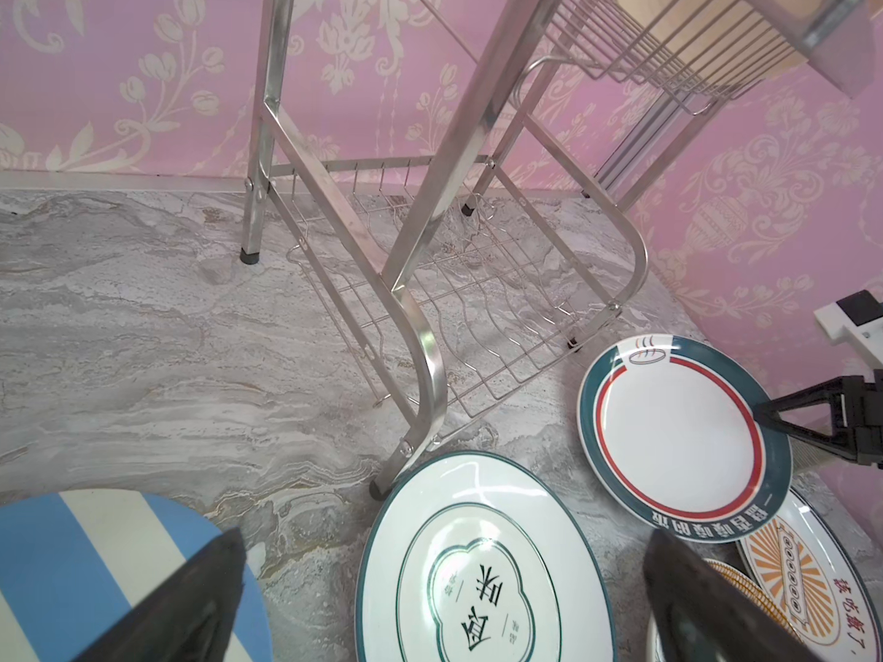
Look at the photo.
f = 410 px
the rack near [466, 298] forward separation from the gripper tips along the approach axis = 38.4 centimetres.
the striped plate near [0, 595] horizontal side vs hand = Left.
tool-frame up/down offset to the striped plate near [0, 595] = 11.9 centimetres down.
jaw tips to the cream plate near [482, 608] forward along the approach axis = 11.8 centimetres.
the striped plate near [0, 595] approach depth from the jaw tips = 6.6 centimetres.
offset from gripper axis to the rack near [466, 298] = 3.3 centimetres to the right / 11.4 centimetres down.
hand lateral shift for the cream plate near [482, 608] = 3.1 centimetres to the right.
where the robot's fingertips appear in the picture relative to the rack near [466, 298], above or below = Below.
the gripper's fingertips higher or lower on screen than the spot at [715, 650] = Higher.
